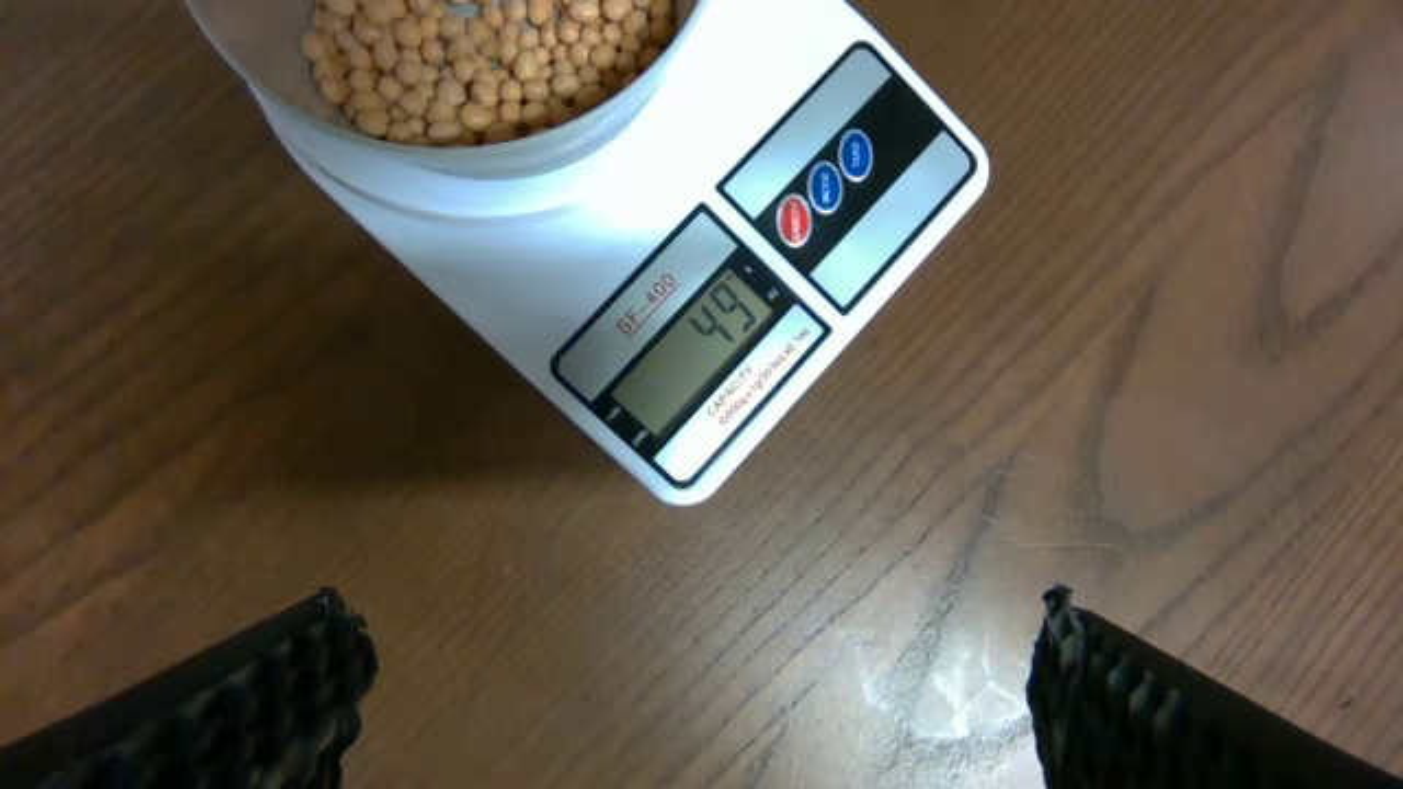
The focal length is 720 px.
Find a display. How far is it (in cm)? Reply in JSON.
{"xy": [713, 329], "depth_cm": 21.3}
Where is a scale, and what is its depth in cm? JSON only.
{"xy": [669, 270], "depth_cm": 21.2}
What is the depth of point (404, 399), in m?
0.223
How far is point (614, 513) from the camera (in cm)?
22.5
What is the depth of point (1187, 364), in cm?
24.2
